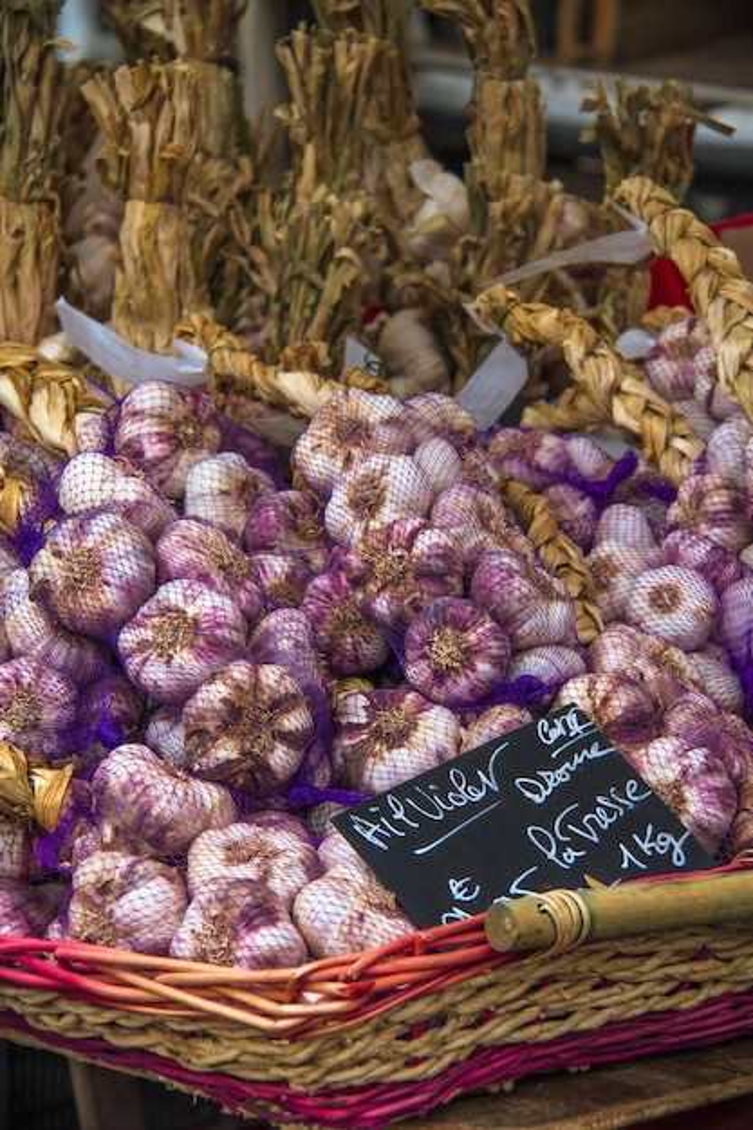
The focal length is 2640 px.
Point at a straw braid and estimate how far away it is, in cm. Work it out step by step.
Pixel: (596, 381)
Edges: (488, 289), (692, 463)
Apparent size = √((692 − 488)² + (463 − 289)²) = 268 px
True size ≈ 13.5 cm
Distance = focal length × true size ÷ apparent size = 2640 × 13.5 ÷ 268 = 133.0 cm
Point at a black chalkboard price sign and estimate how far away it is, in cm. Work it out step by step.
Pixel: (519, 822)
Edges: (353, 843), (663, 804)
Apparent size = √((663 − 353)² + (843 − 804)²) = 312 px
True size ≈ 12.5 cm
Distance = focal length × true size ÷ apparent size = 2640 × 12.5 ÷ 312 = 105.8 cm
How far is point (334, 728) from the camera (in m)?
1.14
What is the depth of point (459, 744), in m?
1.11
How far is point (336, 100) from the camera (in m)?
1.53
